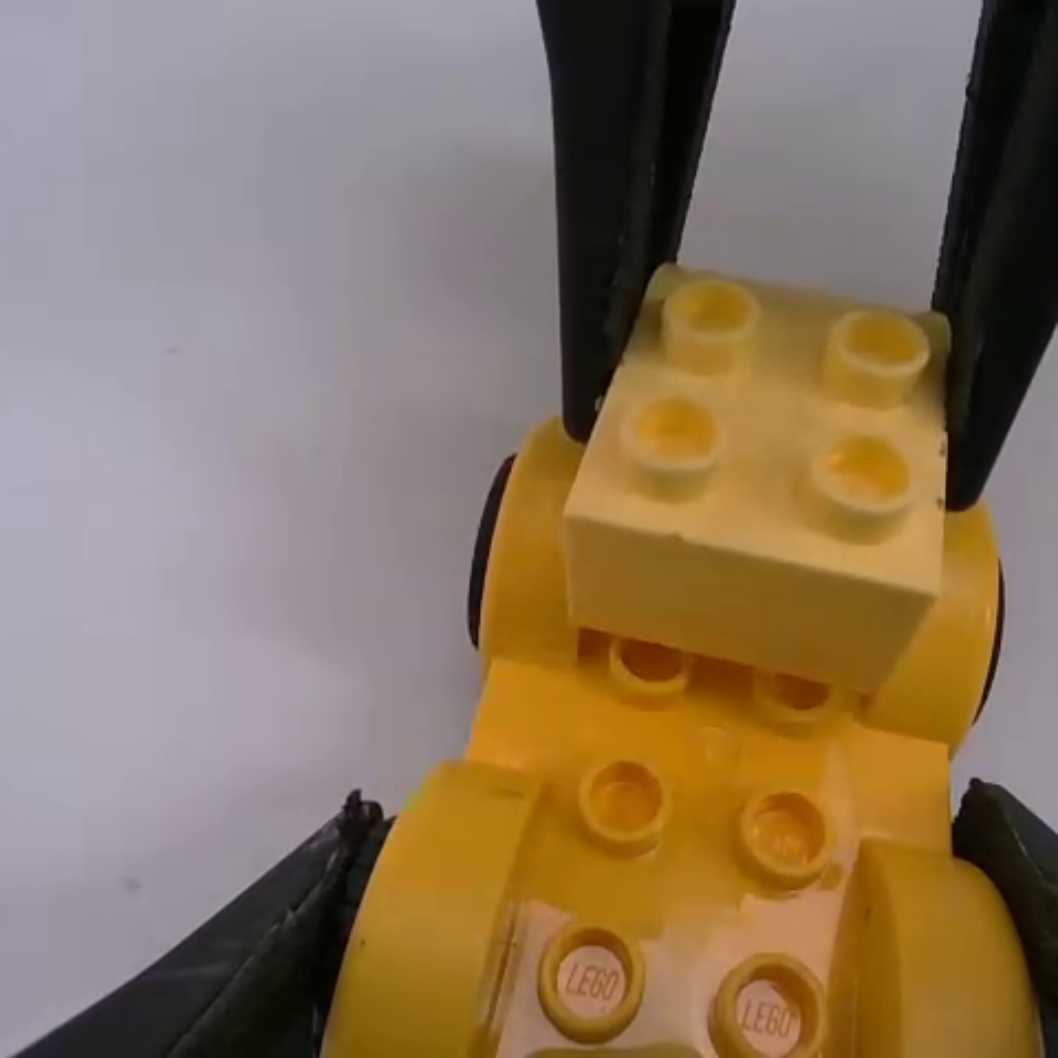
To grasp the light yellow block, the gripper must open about 3.3 cm.
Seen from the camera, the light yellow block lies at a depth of 8.0 cm.
